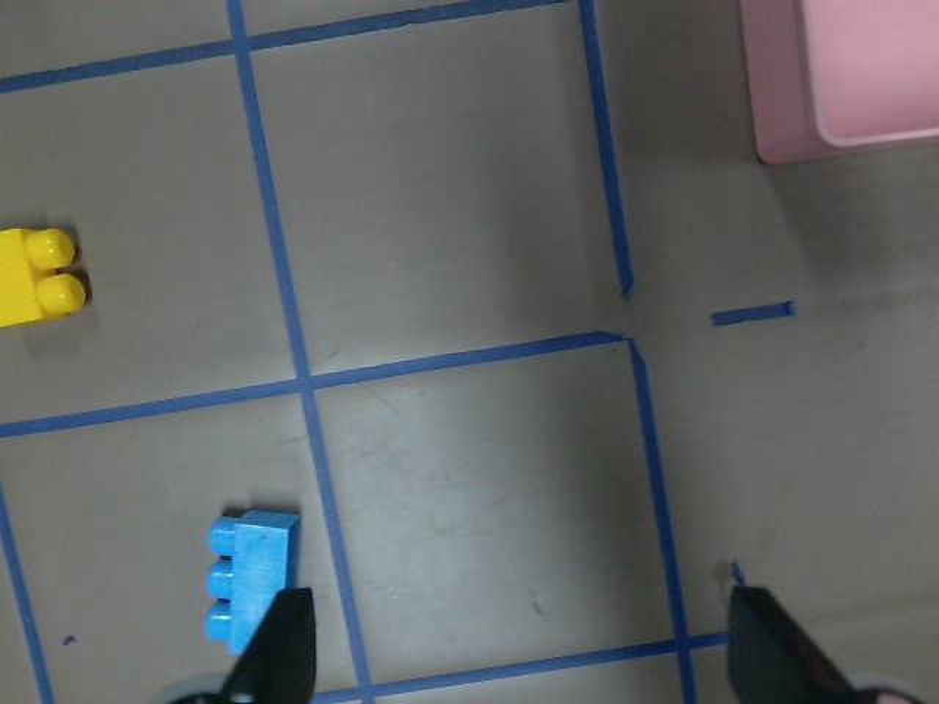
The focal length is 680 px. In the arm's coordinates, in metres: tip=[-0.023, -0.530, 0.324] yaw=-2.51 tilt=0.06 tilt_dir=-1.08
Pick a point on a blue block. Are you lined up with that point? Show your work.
Blue block: at (256, 543)
Where the gripper would land: (490, 411)
Gap right in the picture ≈ -0.165 m
Gap up in the picture ≈ -0.084 m
Picture right, in the arm's axes = (cos(yaw), sin(yaw)) = (cos(-2.51), sin(-2.51)) = (-0.807, -0.590)
Picture up, in the arm's axes = (-sin(yaw), cos(yaw)) = (0.590, -0.807)
Move = gap right × picture right + gap up × picture up = -0.165 × (-0.807, -0.590) + (-0.084) × (0.590, -0.807) = (0.084, 0.165) m
Target = tip + move = (-0.023, -0.530) + (0.084, 0.165) = (0.061, -0.365) m
Length of the move = √(0.084² + 0.165²) = 0.185 m
Lined up (within 0.02 m)? 0.185 ≥ 0.02, so no
